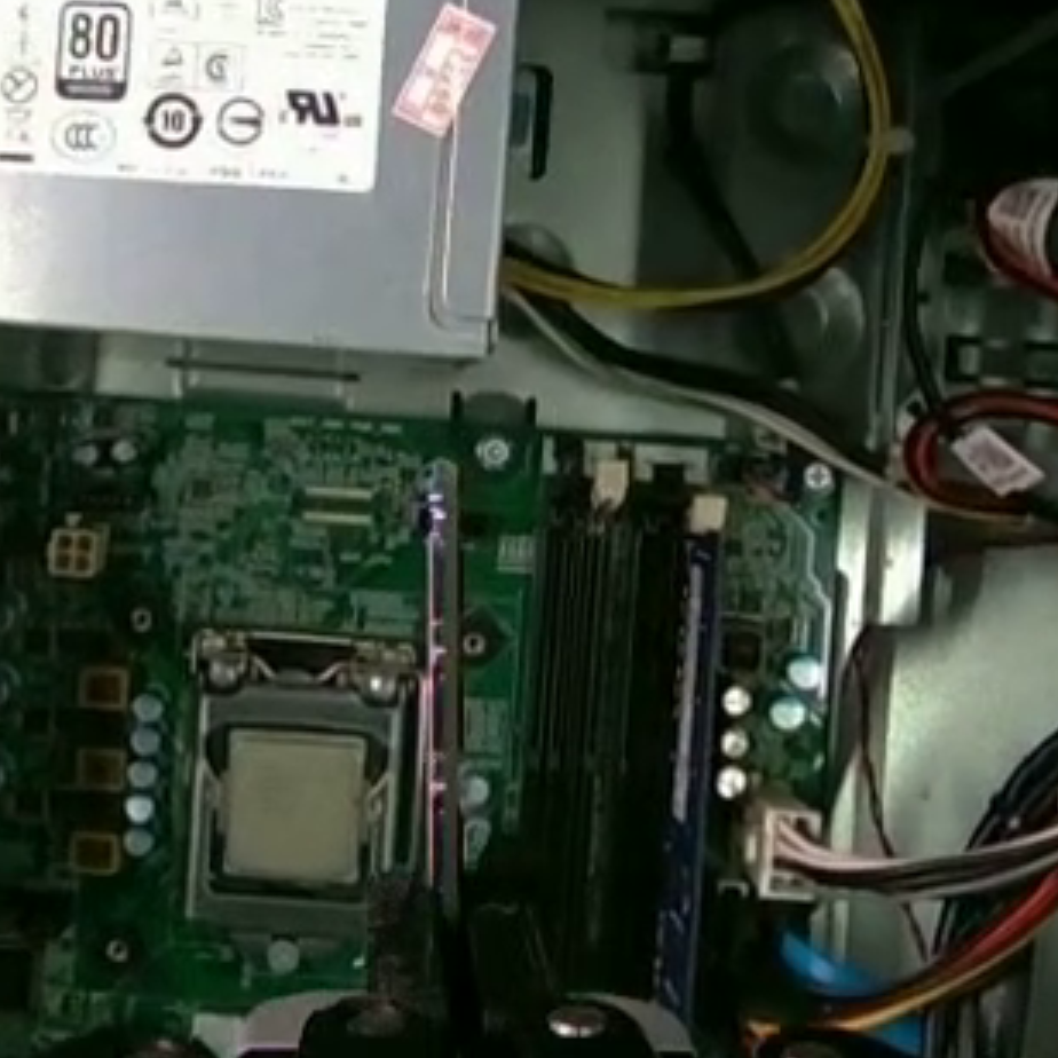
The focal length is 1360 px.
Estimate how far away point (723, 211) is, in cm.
31.5
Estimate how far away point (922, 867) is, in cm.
25.9
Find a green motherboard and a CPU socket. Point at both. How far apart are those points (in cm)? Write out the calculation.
Green motherboard: at (104, 791), depth ~ 30.5 cm
CPU socket: at (304, 747), depth ~ 29.9 cm
Gap across the image ~ 4.6 cm
Depth gap = 30.5 - 29.9 = 0.6 cm
Straight-line distance = sqrt(gap across the image**2 + depth gap**2) = sqrt(4.6**2 + 0.6**2) = 4.6 cm
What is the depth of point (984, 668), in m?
0.321
